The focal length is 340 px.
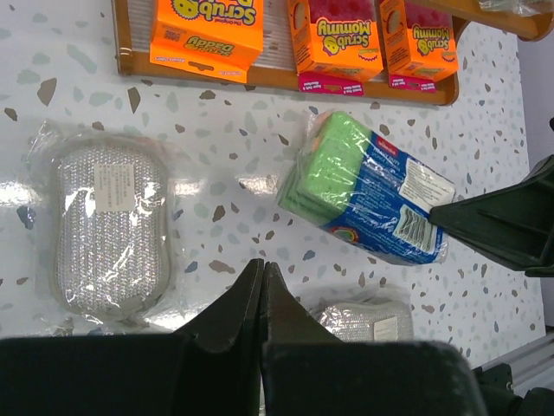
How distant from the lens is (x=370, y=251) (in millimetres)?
271

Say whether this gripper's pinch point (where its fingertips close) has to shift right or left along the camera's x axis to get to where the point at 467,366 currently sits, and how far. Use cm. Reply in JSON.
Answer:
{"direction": "right", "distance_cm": 2.6}

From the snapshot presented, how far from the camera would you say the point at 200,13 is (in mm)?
311

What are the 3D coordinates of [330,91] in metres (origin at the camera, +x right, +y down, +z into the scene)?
(0.061, -0.152, 0.430)

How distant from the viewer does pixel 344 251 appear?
18.01 inches

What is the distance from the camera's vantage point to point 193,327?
78 mm

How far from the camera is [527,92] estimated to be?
707 millimetres

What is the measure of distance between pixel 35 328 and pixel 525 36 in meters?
0.629

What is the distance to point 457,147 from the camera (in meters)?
0.586

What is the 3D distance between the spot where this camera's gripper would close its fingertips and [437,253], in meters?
0.170

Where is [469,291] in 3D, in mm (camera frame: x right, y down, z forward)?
(323, 140, 578)

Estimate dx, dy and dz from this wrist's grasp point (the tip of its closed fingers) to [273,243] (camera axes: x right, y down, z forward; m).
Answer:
(-0.003, 0.015, 0.260)

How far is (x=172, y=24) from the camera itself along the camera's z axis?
301 millimetres

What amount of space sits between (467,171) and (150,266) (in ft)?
1.805

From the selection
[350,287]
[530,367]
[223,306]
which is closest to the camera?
[223,306]

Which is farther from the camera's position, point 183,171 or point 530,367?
point 530,367

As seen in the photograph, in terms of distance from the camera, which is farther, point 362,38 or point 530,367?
point 530,367

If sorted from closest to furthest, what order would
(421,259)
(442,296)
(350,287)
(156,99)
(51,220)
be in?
(421,259), (51,220), (156,99), (350,287), (442,296)

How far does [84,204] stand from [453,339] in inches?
22.30

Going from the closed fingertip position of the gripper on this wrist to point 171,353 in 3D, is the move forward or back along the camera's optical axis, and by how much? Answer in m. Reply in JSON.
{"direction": "back", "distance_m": 0.116}

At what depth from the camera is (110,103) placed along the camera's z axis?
0.333 m

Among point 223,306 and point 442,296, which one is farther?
point 442,296

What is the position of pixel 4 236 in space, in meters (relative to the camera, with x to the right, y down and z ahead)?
(-0.240, 0.022, 0.288)

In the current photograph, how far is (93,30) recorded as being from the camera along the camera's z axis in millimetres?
329

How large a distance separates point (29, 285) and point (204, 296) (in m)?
0.158

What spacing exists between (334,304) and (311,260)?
0.066 metres

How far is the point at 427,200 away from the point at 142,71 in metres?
0.289
